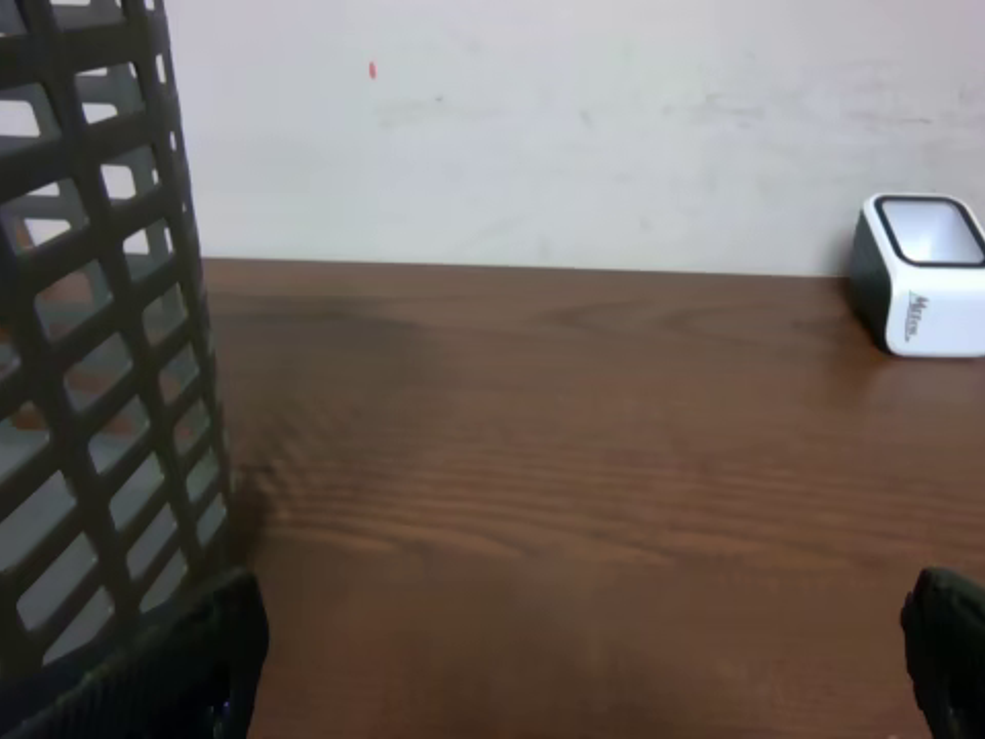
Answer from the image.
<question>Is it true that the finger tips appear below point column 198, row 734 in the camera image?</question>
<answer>No.</answer>
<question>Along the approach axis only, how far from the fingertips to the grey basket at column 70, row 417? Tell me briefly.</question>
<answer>8.5 cm in the pointing direction.</answer>
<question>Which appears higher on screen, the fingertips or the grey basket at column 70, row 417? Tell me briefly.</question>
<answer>The grey basket at column 70, row 417 is higher in the image.</answer>
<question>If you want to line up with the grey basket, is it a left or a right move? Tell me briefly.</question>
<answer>Left, judging by the image.</answer>
